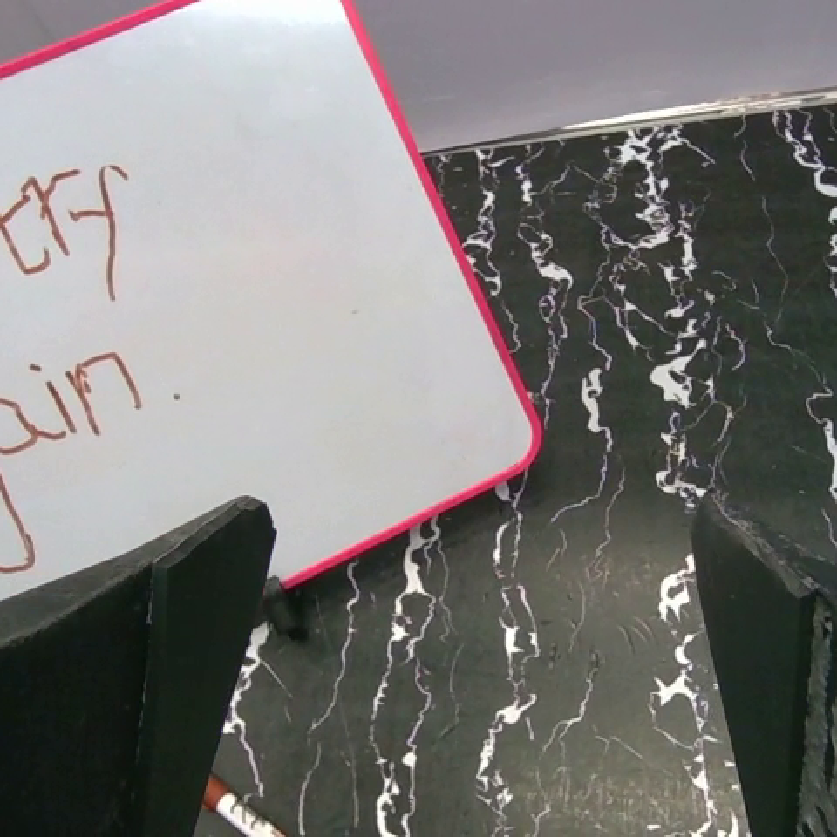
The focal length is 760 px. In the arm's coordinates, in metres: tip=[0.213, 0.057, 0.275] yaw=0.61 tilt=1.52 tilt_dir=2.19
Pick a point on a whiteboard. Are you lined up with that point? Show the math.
Whiteboard: at (133, 313)
Where the gripper would land if lowered vertically: (610, 795)
Offset right in the picture: about -0.212 m
Offset up in the picture: about 0.209 m
Picture right, in the arm's axes = (cos(yaw), sin(yaw)) = (cos(0.61), sin(0.61)) = (0.820, 0.573)
Picture up, in the arm's axes = (-sin(yaw), cos(yaw)) = (-0.573, 0.820)
Move = offset right * picture right + offset up * picture up = -0.212 * (0.820, 0.573) + 0.209 * (-0.573, 0.820) = (-0.294, 0.050) m
Goal = tip + move = (0.213, 0.057) + (-0.294, 0.050) = (-0.081, 0.107) m
Length of the move = sqrt((-0.294)^2 + 0.050^2) = 0.298 m
Lined up (within 0.02 m)? 0.298 >= 0.02, so no
